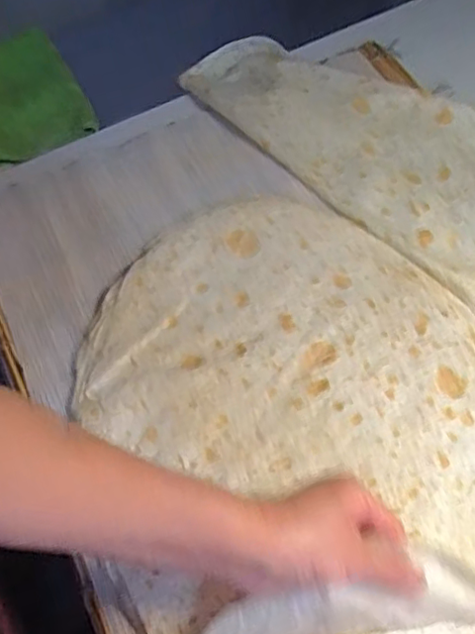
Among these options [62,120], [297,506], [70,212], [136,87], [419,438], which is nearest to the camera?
[297,506]

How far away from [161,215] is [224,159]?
0.327 ft

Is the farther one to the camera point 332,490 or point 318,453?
point 318,453

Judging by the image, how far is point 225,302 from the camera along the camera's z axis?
56.4 cm

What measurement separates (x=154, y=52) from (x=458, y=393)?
4.514 feet

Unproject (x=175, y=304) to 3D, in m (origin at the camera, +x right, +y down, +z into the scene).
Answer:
(-0.058, -0.012, 0.568)

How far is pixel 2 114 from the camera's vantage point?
0.75 m

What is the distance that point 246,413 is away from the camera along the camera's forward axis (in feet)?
1.68

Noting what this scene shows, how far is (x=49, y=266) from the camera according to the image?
0.61 m

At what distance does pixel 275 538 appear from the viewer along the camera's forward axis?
0.36 metres

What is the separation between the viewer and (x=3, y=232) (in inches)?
25.07

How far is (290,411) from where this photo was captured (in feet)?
1.67

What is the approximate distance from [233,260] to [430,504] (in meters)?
0.28

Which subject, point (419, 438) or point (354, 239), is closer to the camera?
point (419, 438)

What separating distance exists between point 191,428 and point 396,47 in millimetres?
546

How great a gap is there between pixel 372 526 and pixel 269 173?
1.260ft

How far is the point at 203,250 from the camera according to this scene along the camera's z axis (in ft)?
1.97

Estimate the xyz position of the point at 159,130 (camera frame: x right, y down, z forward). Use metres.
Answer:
(-0.090, -0.217, 0.703)

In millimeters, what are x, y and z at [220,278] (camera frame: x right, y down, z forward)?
(-16, -37, 581)

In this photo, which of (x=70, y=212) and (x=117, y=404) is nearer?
(x=117, y=404)

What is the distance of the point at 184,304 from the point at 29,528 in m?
0.28

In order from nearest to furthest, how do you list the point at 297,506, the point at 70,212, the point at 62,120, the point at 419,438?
1. the point at 297,506
2. the point at 419,438
3. the point at 70,212
4. the point at 62,120

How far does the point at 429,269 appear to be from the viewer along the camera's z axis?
1.864 feet
